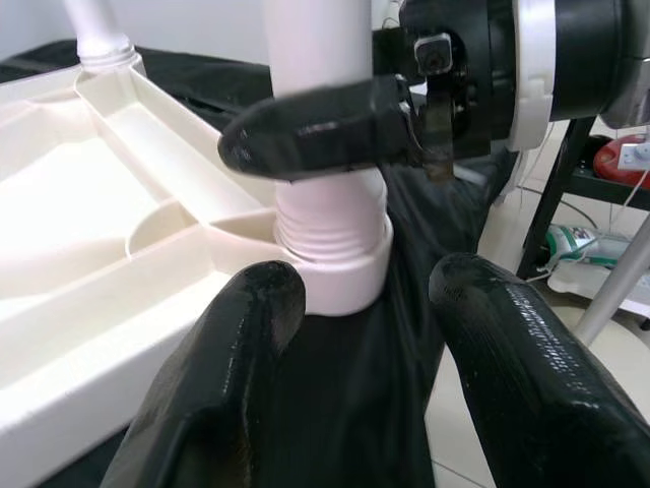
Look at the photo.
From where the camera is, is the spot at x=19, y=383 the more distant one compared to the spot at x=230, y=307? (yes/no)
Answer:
Yes
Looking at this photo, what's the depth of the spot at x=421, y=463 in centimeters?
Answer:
~15.3 centimetres
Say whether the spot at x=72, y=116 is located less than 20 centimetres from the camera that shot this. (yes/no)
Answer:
No
